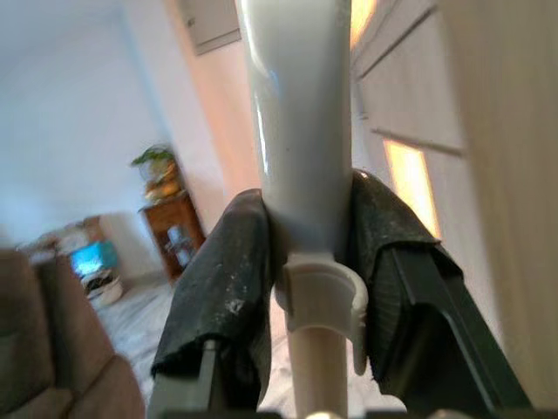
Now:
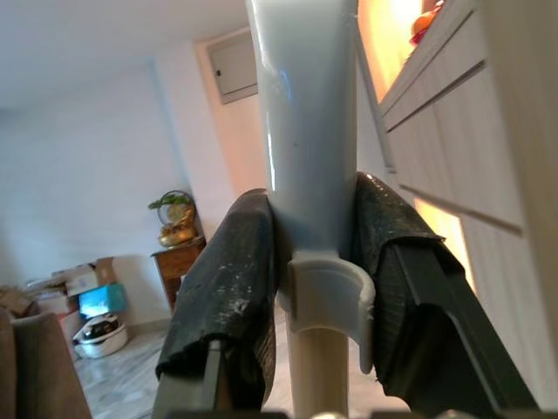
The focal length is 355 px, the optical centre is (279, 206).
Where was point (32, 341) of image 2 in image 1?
[53, 276]
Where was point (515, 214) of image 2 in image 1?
[459, 138]
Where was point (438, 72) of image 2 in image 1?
[400, 17]
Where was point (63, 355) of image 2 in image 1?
[80, 288]
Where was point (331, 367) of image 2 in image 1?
on the gripper
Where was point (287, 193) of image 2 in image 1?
moved
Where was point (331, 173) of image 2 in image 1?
moved
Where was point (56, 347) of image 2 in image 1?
[73, 282]
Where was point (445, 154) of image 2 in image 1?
[408, 94]
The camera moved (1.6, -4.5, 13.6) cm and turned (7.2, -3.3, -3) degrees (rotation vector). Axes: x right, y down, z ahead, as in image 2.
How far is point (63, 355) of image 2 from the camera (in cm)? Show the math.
Same point in image 1: (80, 288)
Lens distortion: small
Without the rotation = (80, 288) rotated by (-7.2, 3.3, 3) degrees = (94, 323)
Shift in y = 323 - 355 = -32 px
Pixels from centre = 323 - 206 = 117 px
Depth = (focal length * move down - pixels from centre * move ahead) / shift = (355 * (-4.5) - 117 * 13.6) / (-32) = (-1597.5 - 1591.2) / (-32) = -3188.7 / (-32) = 99.6 cm
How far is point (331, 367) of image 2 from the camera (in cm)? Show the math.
Same point in image 1: it moves with the camera, so can't triangulate
Depth by eye: about 9.2 cm
